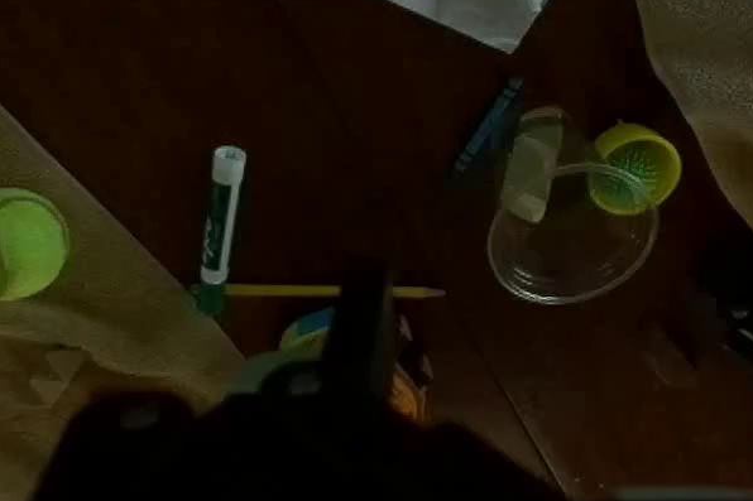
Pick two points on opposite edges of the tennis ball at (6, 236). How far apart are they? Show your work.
Physical span ≈ 6.2 cm
Opposite edges: (6, 188), (6, 299)
Apparent span = 299 - 188 = 111 px
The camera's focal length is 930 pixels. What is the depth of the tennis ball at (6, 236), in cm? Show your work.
Distance from the camera = focal length × physical span / apparent span = 930 × 6.2 / 111 = 51.9 cm
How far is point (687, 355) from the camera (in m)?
0.73
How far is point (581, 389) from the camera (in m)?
0.74
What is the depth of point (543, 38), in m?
0.56
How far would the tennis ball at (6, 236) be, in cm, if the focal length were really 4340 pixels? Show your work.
Distance from the camera = focal length × physical span / apparent span = 4340 × 6.2 / 111 = 242.4 cm
